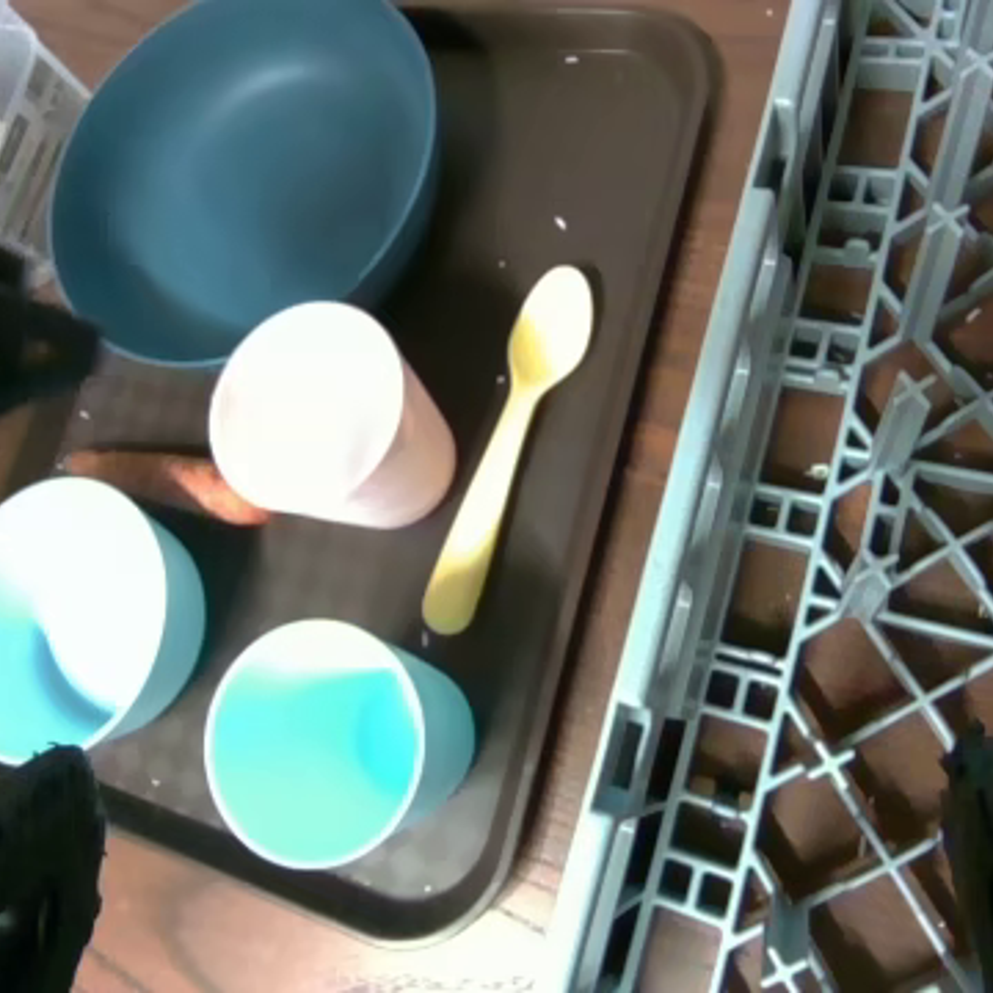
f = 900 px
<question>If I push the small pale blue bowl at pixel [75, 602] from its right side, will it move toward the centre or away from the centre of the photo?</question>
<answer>away from the centre</answer>
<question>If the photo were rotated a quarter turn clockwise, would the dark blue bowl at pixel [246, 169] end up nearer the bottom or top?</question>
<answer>top</answer>
